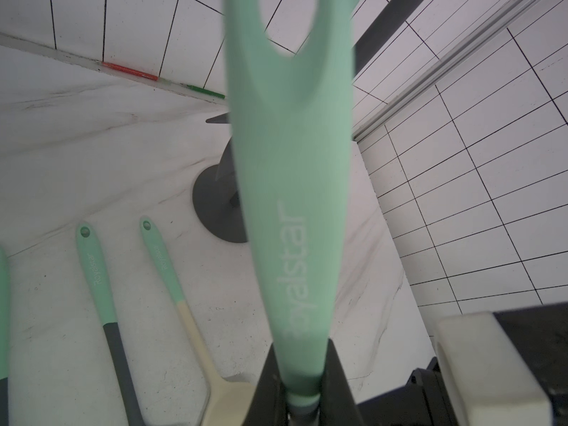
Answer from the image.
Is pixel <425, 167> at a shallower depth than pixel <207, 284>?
No.
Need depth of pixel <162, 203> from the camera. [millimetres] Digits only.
355
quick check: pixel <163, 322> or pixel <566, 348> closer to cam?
pixel <566, 348>
